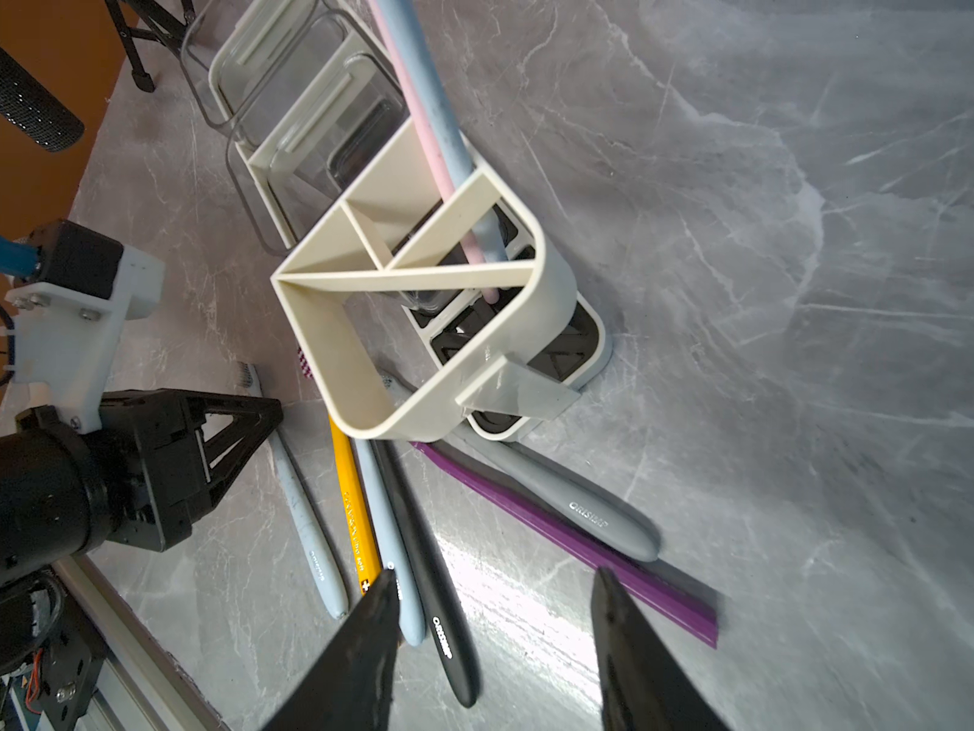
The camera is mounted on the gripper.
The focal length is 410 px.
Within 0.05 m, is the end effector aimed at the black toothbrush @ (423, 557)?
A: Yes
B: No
B: No
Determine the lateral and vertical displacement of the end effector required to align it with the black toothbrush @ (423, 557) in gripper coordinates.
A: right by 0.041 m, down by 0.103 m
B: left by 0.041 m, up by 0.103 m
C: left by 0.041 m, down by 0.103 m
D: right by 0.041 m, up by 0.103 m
C: left by 0.041 m, down by 0.103 m
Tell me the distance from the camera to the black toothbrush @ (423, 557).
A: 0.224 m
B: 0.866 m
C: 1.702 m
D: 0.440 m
A: 0.224 m
